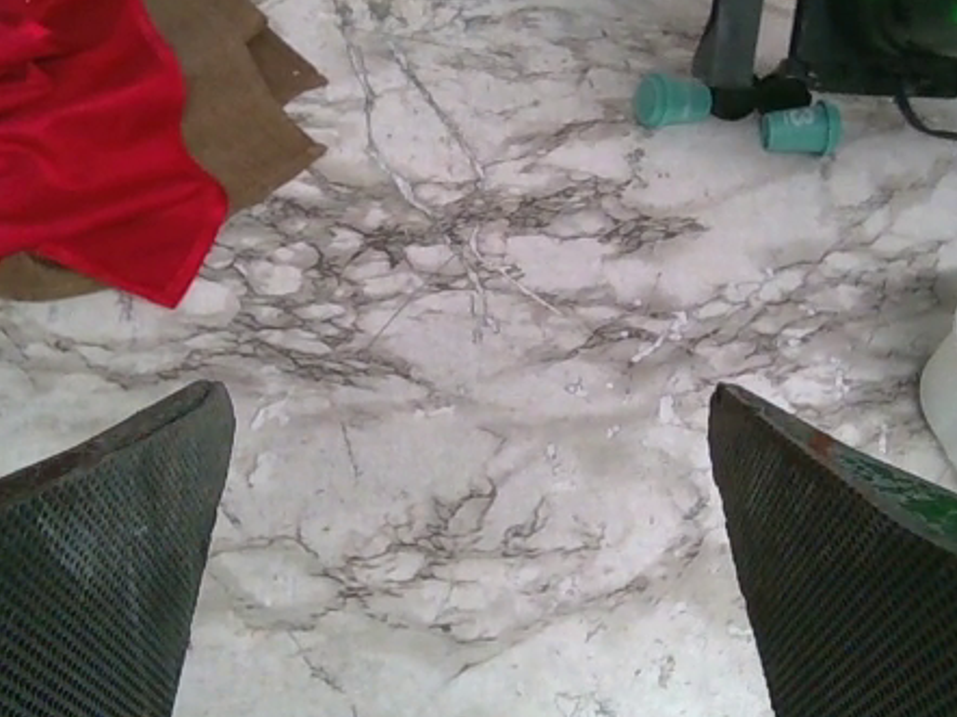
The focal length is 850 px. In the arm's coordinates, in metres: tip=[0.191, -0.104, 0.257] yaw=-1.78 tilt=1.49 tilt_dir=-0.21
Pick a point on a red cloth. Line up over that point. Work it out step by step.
Red cloth: pixel (16, 76)
Where the gripper would land: (420, 685)
Error right in the image ≈ -0.241 m
Error up in the image ≈ 0.303 m
Image right, in the arm's axes = (cos(yaw), sin(yaw)) = (cos(-1.78), sin(-1.78)) = (-0.208, -0.978)
Image up, in the arm's axes = (-sin(yaw), cos(yaw)) = (0.978, -0.208)
Move = error right * image right + error up * image up = -0.241 * (-0.208, -0.978) + 0.303 * (0.978, -0.208) = (0.346, 0.173) m
Target = tip + move = (0.191, -0.104) + (0.346, 0.173) = (0.537, 0.069) m
Length of the move = sqrt(0.346^2 + 0.173^2) = 0.387 m
Lined up before moving (within 0.02 m)? 0.387 >= 0.02, so no
